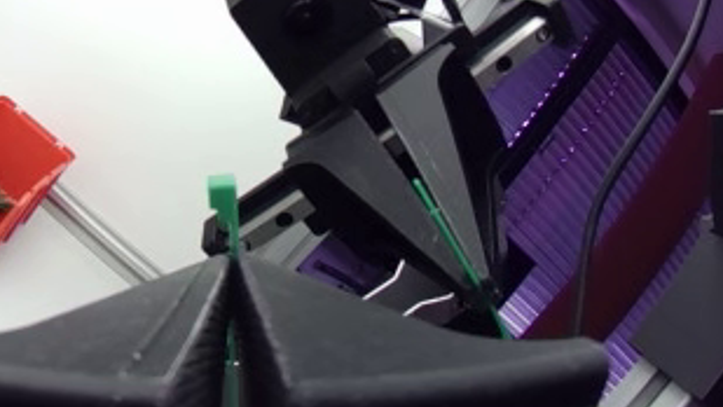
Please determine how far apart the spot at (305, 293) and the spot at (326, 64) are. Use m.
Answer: 0.132 meters.
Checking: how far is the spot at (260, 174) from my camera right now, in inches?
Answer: 31.6 inches.
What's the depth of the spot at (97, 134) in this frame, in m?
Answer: 0.749 meters.
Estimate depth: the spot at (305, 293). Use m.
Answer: 0.079 meters.
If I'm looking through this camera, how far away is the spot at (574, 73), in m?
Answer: 2.571 meters.
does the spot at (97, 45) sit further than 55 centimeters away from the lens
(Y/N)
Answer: Y.
